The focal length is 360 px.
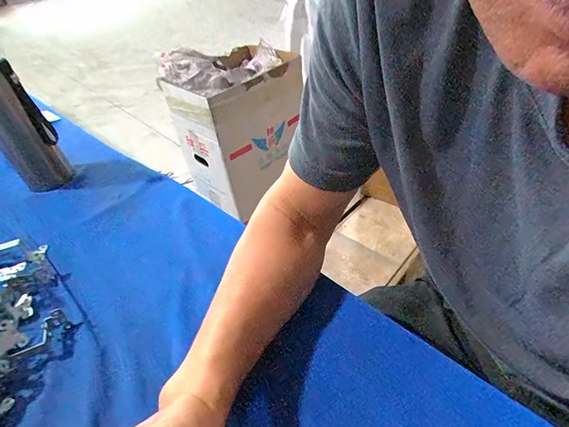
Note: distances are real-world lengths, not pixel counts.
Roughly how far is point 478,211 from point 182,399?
9.74 inches

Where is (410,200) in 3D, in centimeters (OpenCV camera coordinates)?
(10.2, -1.1, 28.7)

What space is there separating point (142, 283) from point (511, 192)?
0.558 m

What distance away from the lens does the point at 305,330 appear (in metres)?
0.358

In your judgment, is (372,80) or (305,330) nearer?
(372,80)

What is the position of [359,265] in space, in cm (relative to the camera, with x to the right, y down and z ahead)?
(23.7, 16.4, 112.0)

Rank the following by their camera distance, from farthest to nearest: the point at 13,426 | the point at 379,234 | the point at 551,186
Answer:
1. the point at 379,234
2. the point at 13,426
3. the point at 551,186

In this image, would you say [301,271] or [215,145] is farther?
[215,145]

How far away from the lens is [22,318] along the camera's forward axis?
396 mm

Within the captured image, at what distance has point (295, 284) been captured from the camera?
36.4 centimetres

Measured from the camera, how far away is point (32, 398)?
33.4cm

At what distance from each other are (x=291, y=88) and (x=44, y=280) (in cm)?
94.9

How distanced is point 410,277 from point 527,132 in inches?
39.32

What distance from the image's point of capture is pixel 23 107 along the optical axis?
56.1cm

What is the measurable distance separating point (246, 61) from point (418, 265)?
2.987 ft

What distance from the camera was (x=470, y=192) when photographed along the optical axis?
23.8cm

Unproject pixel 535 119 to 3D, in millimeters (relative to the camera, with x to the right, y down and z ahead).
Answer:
(137, -51, 194)

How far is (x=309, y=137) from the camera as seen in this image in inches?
12.68

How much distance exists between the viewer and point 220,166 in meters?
1.200

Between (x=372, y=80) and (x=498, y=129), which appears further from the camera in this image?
(x=372, y=80)

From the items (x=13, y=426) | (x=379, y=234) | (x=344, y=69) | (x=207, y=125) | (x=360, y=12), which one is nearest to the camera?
(x=360, y=12)

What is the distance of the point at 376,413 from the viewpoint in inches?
12.79

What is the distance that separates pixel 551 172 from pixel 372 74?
0.128 meters
